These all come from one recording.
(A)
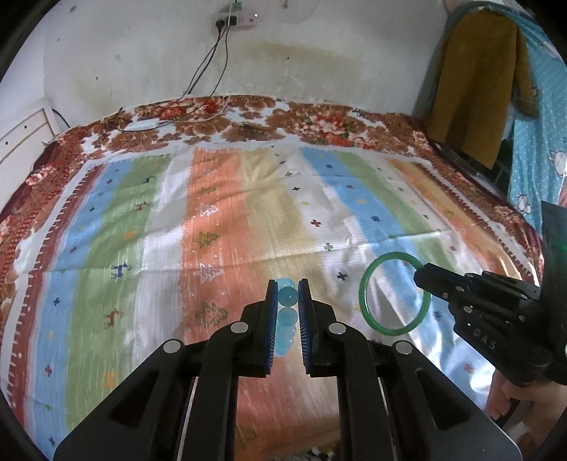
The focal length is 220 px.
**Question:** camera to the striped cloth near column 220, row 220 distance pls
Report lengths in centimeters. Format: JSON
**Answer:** {"result_cm": 36.3}

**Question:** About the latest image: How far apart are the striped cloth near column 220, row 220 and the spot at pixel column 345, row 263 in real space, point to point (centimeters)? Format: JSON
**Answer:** {"result_cm": 22.1}

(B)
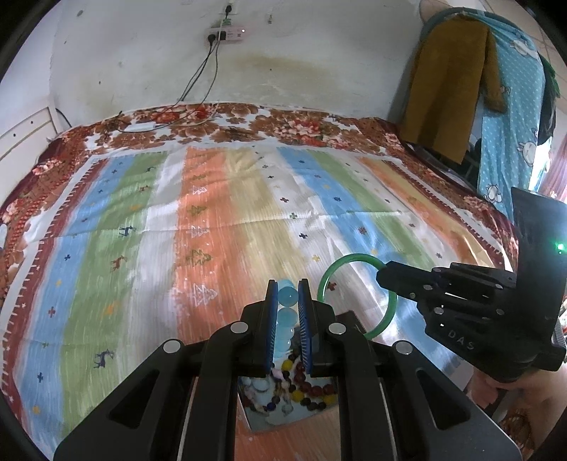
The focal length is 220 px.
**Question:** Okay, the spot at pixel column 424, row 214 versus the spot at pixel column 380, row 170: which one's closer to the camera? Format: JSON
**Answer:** {"result": "spot at pixel column 424, row 214"}

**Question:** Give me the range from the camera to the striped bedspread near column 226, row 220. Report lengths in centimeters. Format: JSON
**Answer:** {"result_cm": 40.1}

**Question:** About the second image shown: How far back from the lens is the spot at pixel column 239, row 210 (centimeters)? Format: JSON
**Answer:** {"result_cm": 42.7}

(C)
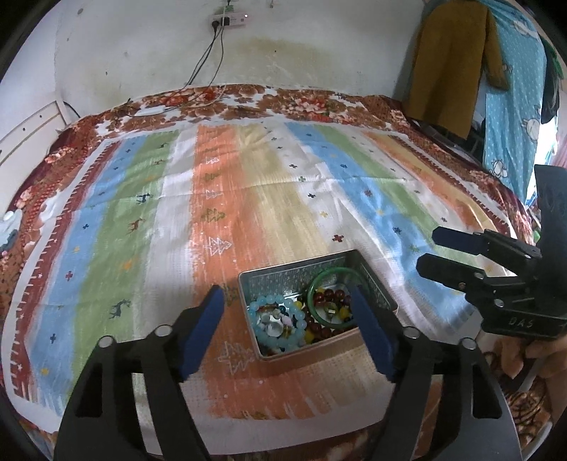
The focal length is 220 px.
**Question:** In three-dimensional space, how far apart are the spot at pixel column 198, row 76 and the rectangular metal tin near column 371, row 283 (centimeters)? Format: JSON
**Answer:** {"result_cm": 112.5}

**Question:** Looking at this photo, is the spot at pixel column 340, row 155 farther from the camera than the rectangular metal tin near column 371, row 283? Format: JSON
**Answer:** {"result": true}

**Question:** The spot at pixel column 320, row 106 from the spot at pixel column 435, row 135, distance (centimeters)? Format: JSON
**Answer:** {"result_cm": 70.3}

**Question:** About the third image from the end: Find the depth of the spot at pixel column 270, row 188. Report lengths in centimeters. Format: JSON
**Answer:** {"result_cm": 45.2}

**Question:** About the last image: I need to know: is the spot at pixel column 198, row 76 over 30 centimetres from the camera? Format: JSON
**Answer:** {"result": true}

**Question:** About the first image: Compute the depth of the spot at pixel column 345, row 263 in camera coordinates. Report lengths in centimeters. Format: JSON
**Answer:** {"result_cm": 33.2}

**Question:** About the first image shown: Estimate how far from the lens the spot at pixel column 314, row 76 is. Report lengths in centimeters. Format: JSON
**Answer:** {"result_cm": 80.7}

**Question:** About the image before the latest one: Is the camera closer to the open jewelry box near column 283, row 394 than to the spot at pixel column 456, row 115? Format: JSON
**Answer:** {"result": true}

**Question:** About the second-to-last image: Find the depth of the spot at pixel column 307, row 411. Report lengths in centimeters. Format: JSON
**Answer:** {"result_cm": 17.7}

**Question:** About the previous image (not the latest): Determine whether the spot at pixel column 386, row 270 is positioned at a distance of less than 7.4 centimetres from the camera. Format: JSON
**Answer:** {"result": false}

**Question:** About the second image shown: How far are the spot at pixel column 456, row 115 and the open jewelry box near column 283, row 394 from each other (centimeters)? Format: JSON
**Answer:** {"result_cm": 123.1}

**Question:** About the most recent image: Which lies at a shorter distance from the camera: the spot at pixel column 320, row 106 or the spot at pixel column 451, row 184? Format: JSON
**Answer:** {"result": "spot at pixel column 451, row 184"}

